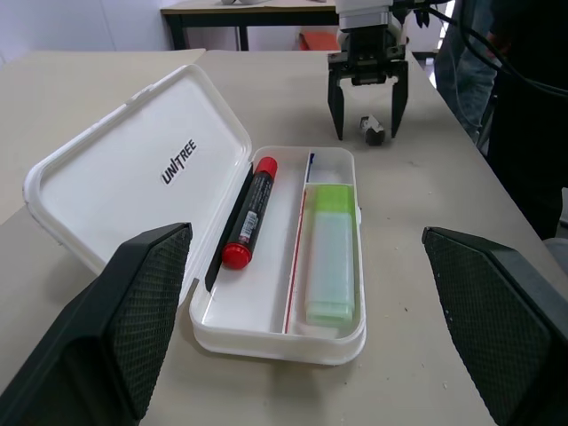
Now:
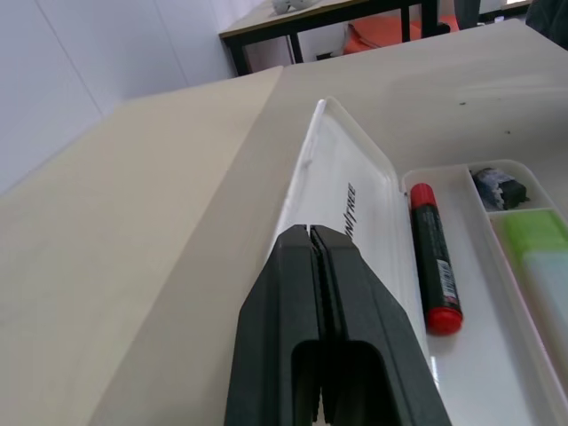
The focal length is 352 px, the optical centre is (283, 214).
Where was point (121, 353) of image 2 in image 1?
out of view
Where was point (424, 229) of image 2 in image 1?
[248, 188]
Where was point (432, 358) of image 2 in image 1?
[218, 284]
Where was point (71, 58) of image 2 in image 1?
out of view
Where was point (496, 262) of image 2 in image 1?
[302, 222]
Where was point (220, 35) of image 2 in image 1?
[162, 11]
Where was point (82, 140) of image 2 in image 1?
out of view
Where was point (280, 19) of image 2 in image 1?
[224, 8]
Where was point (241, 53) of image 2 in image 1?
[181, 33]
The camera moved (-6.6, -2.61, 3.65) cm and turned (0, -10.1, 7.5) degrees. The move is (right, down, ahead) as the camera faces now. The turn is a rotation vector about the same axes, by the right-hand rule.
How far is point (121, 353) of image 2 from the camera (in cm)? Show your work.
In image 1: out of view, so can't triangulate
Estimated depth ≈ 21.7 cm
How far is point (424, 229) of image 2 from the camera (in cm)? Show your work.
In image 1: (248, 188)
Lens distortion: small
Corrected for the turn = (248, 188) rotated by (0, 10.1, -7.5) degrees = (307, 189)
Parallax in x = 307 - 424 = -117 px
Pixels from centre = 307 - 283 = 24 px
Depth = (focal length × move right - pixels from centre × move ahead) / parallax = (352 × (-6.6) - 24 × 3.65) / (-117) = (-2323.2 - 87.6) / (-117) = -2410.8 / (-117) = 20.6 cm
